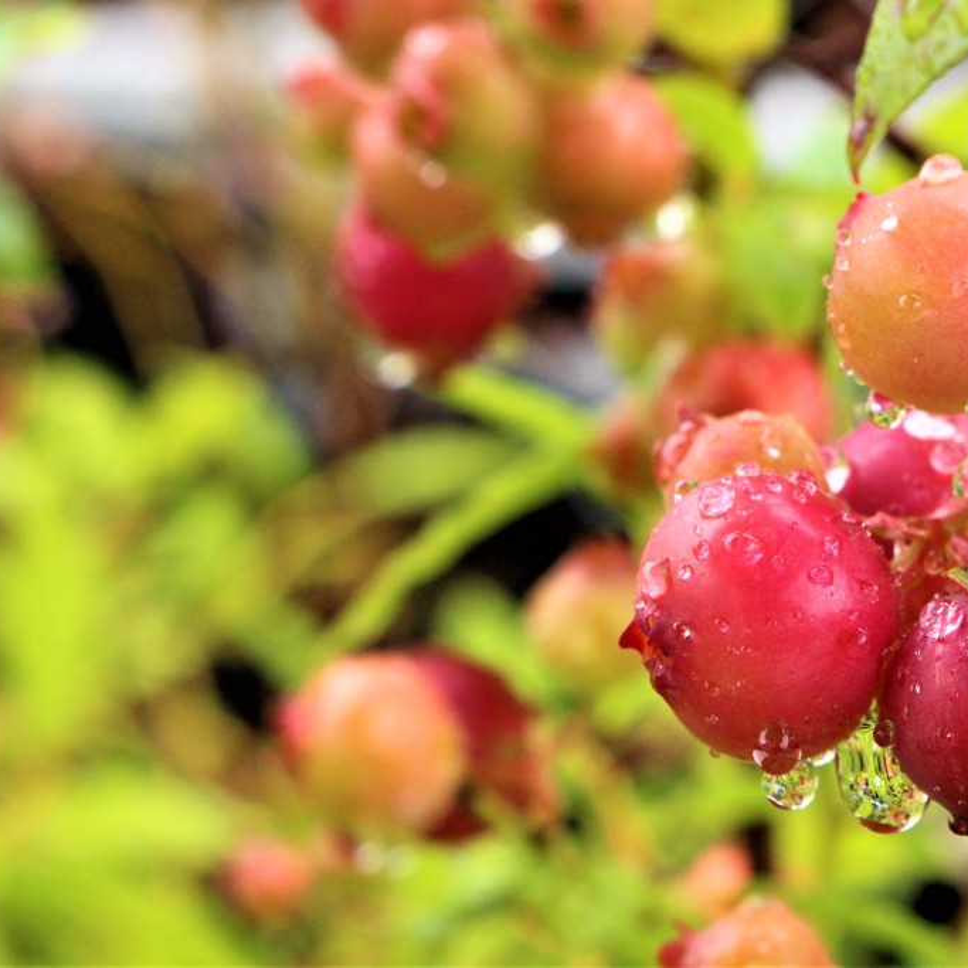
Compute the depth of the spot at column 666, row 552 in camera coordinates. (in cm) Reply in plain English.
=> Roughly 9.7 centimetres.
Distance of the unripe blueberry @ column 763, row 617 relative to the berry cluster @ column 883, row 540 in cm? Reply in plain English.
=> About 1.0 centimetres.
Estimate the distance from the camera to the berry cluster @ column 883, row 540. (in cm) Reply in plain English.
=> About 10.3 centimetres.
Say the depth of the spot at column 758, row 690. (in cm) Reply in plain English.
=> The camera is 9.5 centimetres from the spot at column 758, row 690.
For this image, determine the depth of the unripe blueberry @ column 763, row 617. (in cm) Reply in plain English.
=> It's roughly 9.5 centimetres from the lens.
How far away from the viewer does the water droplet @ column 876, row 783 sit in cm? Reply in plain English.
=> 10.3 centimetres or so.
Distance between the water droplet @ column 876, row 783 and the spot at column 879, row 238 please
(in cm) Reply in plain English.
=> It's about 2.6 centimetres.
